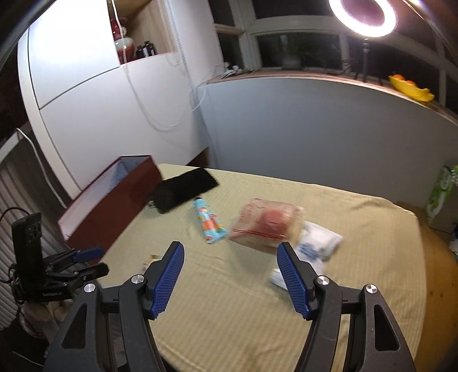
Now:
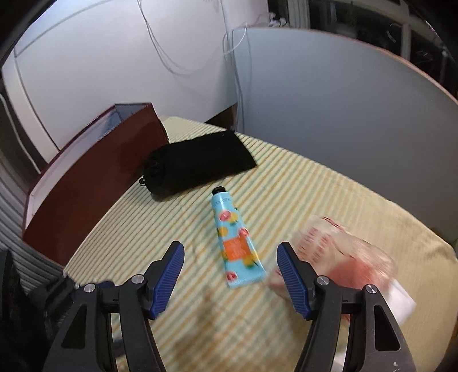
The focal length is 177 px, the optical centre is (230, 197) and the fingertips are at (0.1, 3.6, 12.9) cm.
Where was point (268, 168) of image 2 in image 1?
[226, 185]
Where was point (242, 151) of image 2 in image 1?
[209, 178]
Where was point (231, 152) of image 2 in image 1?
[203, 179]
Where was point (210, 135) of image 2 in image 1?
[190, 171]
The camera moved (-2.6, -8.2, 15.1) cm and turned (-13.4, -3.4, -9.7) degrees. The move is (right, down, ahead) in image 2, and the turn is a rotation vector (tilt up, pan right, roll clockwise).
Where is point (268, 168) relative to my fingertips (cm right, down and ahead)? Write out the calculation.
Match in image 1: (226, 185)
Lens distortion: small
Corrected for the turn = (226, 185) rotated by (13.4, 3.4, 9.7) degrees = (242, 142)
Disparity in x = 242 - 268 = -26 px
Pixels from centre = 242 - 230 = 12 px
Depth = (focal length · move right - pixels from centre · move ahead) / disparity = (177 · (-2.6) - 12 · 15.1) / (-26) = (-460.2 - 181.2) / (-26) = -641.4 / (-26) = 24.7 cm
Right of the camera = (x - centre x) · depth / focal length = (268 - 230) · 24.7 / 177 = 5.3 cm
Down from the camera = (y - centre y) · depth / focal length = (168 - 197) · 24.7 / 177 = -4.0 cm
Offset = (right, down, depth) - fingertips = (5.3, -4.0, 24.7) - (0.1, 3.6, 12.9) = (5.2, -7.6, 11.8) cm
Between the fingers? no
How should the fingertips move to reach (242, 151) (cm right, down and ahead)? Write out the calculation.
Match in image 1: (209, 178)
Lens distortion: small
Corrected for the turn = (209, 178) rotated by (13.4, 3.4, 9.7) degrees = (226, 132)
Disparity in y = 132 - 151 = -19 px
Pixels from centre = 132 - 197 = -65 px
Depth = (focal length · move down - pixels from centre · move ahead) / disparity = (177 · (-8.2) - (-65) · 15.1) / (-19) = (-1451.4 - (-981.5)) / (-19) = -469.9 / (-19) = 24.7 cm
Right of the camera ≈ 1.7 cm
Down from the camera ≈ -6.6 cm
Offset = (right, down, depth) - fingertips = (1.7, -6.6, 24.7) - (0.1, 3.6, 12.9) = (1.6, -10.2, 11.8) cm
Between the fingers? no
